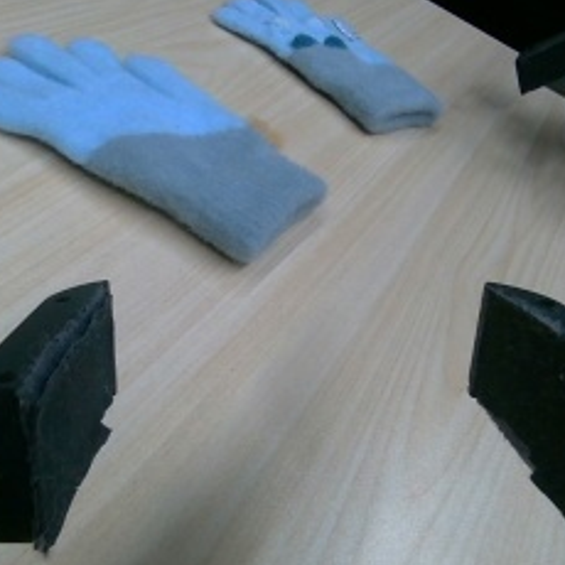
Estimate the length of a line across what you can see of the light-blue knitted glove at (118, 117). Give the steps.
Real size: about 13.4 cm
Opposite edges: (2, 56), (304, 215)
Size in pixels = sqrt((304 - 2)^2 + (215 - 56)^2) = 341 px
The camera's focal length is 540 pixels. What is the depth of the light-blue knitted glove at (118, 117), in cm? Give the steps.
Depth = focal length * real size / size in pixels = 540 * 13.4 / 341 = 21.2 cm
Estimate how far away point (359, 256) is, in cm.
20.3
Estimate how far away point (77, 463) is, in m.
0.080
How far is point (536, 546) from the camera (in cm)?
14.7
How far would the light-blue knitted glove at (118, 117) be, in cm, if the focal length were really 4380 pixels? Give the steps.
Depth = focal length * real size / size in pixels = 4380 * 13.4 / 341 = 172.1 cm
